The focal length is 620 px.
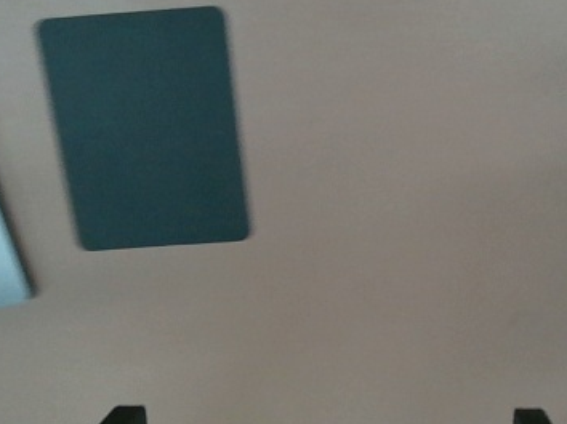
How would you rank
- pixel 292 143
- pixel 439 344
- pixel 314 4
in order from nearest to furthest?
pixel 314 4 < pixel 292 143 < pixel 439 344

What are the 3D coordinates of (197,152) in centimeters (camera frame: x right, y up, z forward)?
(-7.4, 5.3, 56.8)

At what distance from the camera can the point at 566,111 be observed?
52.3 cm

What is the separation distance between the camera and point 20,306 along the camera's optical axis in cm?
63.0

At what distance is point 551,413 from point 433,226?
240 mm

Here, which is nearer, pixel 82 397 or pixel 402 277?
pixel 402 277

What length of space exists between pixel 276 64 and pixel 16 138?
24.0 cm

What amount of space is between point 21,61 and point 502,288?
47.7 cm

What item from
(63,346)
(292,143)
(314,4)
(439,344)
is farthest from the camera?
(63,346)

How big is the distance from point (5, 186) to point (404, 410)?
435 millimetres

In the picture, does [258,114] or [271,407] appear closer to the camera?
[258,114]

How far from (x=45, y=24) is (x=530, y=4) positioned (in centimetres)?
41.2

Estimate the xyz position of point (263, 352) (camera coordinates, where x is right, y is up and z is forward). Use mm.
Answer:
(-18, -138, 619)

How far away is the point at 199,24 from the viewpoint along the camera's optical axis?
1.762ft

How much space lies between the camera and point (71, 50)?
1.822ft

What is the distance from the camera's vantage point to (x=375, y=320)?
0.60 m

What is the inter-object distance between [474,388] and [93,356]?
1.243 feet

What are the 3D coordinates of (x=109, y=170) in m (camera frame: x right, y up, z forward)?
(-0.153, 0.038, 0.581)

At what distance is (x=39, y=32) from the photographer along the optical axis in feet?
1.82

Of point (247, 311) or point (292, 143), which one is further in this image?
point (247, 311)

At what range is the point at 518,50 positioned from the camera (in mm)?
514

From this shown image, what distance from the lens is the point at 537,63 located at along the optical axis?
51.5 centimetres

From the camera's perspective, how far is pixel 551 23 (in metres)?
0.51
